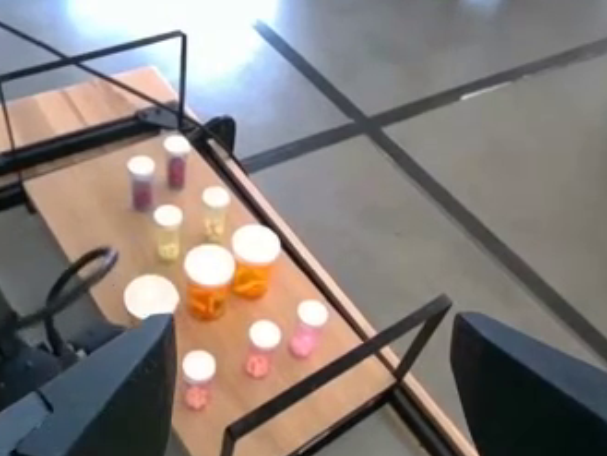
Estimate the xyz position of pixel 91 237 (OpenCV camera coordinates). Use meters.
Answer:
(-0.220, 0.010, 0.615)

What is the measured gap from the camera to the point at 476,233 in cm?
201.9

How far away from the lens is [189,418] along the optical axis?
1.659 feet

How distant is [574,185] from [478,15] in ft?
4.012

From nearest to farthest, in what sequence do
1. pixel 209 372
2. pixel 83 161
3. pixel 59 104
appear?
1. pixel 209 372
2. pixel 83 161
3. pixel 59 104

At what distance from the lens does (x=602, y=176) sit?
2.353 m

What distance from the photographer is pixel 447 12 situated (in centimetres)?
307.7

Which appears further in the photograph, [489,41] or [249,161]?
[489,41]

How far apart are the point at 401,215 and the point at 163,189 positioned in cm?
142.3

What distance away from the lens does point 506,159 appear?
2325 mm

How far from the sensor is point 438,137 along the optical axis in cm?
235.1

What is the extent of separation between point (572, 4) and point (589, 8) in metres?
0.088

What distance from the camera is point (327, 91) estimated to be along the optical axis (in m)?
2.448

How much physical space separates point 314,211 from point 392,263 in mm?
301

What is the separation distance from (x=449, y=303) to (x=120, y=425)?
433 millimetres

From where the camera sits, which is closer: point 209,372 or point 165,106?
point 209,372

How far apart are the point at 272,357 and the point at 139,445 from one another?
0.477m

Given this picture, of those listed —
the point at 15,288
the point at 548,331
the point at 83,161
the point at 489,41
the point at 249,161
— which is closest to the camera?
the point at 15,288

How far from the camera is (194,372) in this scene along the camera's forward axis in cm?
51.0

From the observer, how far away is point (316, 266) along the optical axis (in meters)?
0.661

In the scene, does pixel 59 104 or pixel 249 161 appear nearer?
pixel 59 104

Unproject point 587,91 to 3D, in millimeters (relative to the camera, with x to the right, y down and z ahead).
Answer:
(1255, -603, 2758)

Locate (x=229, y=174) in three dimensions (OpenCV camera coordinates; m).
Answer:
(-0.093, -0.066, 0.752)
